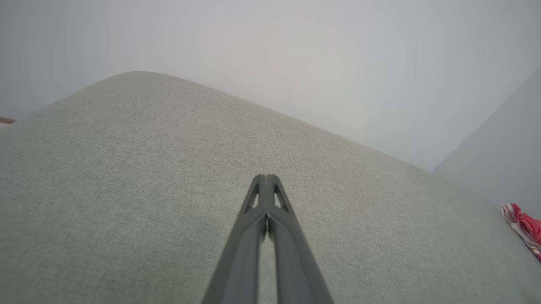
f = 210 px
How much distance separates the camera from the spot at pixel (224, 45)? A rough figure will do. Approximately 559 millimeters
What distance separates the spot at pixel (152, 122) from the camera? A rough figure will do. Approximately 286 millimeters
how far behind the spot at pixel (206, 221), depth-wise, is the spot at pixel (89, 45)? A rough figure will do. Approximately 375 millimeters
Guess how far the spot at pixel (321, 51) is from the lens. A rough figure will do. Approximately 556 millimeters
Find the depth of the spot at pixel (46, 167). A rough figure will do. Approximately 189 millimeters
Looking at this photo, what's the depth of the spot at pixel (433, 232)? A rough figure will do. Approximately 293 millimeters
